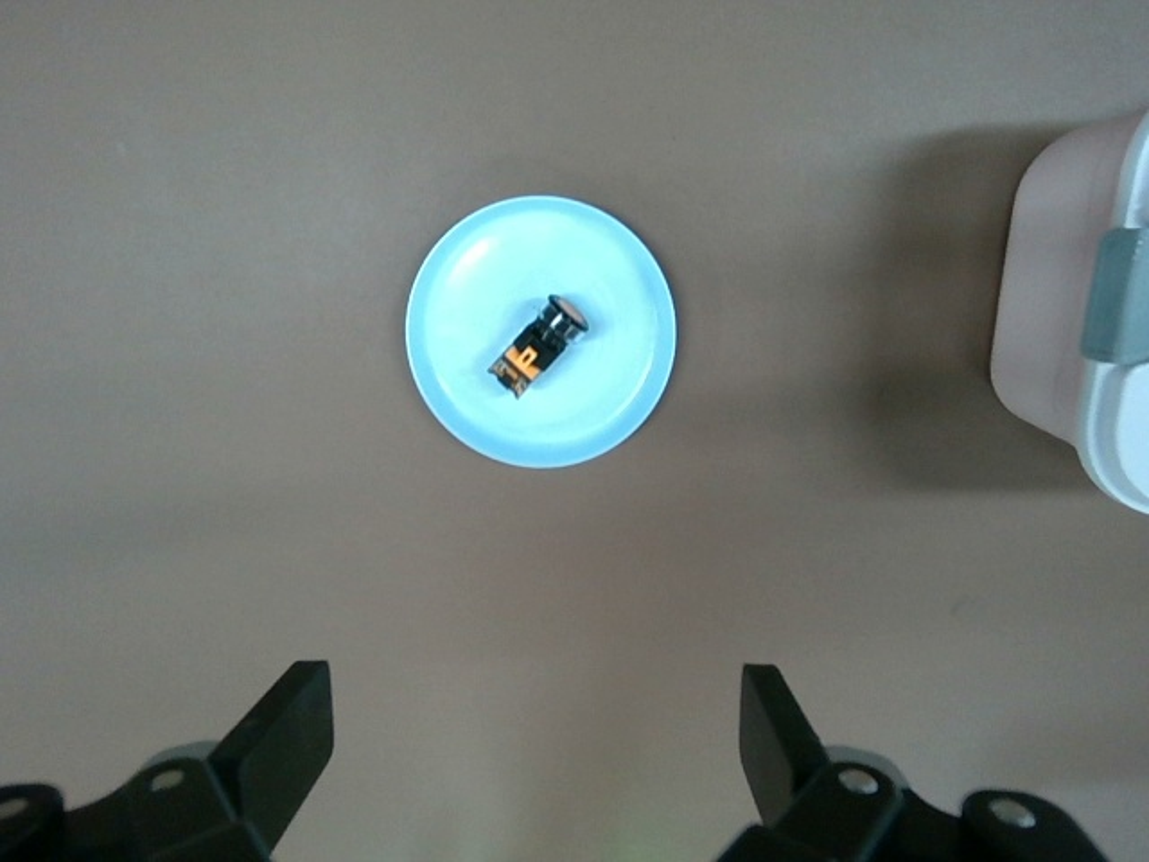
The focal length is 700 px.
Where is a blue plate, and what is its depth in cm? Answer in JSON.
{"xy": [525, 250], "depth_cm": 47.4}
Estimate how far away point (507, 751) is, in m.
0.587
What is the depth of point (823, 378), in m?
0.502
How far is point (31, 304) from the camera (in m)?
0.488
